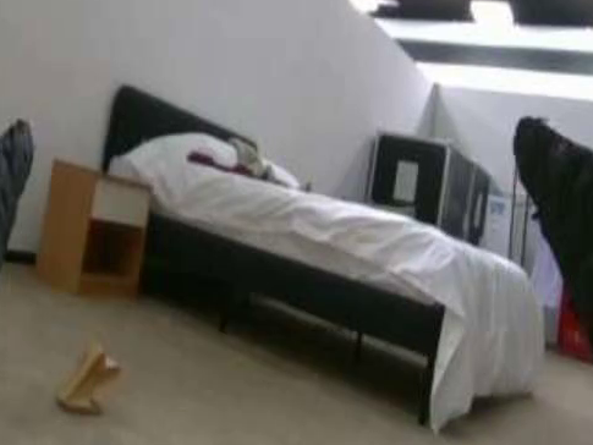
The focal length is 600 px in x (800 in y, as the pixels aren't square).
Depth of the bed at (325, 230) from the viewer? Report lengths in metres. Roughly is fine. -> approx. 2.5 m
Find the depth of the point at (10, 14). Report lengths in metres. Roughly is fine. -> approx. 2.7 m
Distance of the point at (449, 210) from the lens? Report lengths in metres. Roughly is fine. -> approx. 5.7 m
